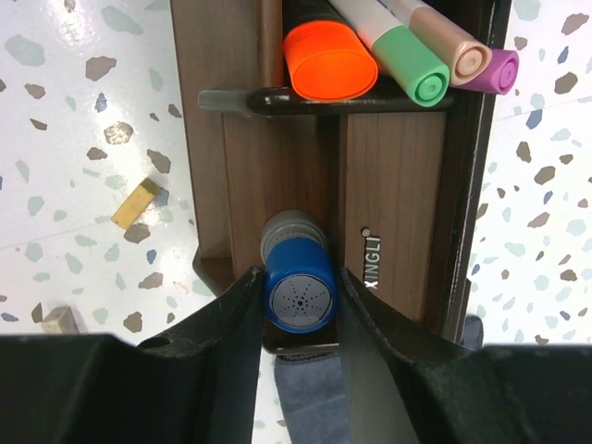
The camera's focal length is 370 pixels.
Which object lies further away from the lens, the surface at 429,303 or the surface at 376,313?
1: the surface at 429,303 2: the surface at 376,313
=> 1
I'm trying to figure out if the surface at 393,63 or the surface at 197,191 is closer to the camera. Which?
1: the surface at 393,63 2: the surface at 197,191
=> 1
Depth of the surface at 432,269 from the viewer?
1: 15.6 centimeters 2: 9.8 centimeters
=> 1
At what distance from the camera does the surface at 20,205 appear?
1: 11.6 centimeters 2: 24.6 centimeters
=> 2
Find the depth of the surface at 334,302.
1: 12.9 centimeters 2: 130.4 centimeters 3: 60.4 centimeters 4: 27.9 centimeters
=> 1
